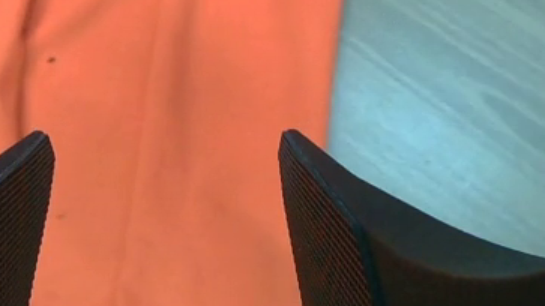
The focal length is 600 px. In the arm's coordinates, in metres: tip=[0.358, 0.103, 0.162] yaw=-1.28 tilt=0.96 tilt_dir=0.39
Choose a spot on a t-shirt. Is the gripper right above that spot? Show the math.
T-shirt: pixel (152, 3)
Going straight down, the gripper lands at: (218, 130)
Offset right in the image ≈ -0.033 m
Offset up in the image ≈ 0.065 m
Image right, in the arm's axes = (cos(yaw), sin(yaw)) = (cos(-1.28), sin(-1.28)) = (0.287, -0.958)
Image up, in the arm's axes = (-sin(yaw), cos(yaw)) = (0.958, 0.287)
Move = offset right × image right + offset up × image up = -0.033 × (0.287, -0.958) + 0.065 × (0.958, 0.287) = (0.053, 0.050) m
Target = tip + move = (0.358, 0.103) + (0.053, 0.050) = (0.411, 0.153) m
Length of the move = √(0.053² + 0.050²) = 0.073 m
Lined up (within 0.02 m)? 0.073 ≥ 0.02, so no
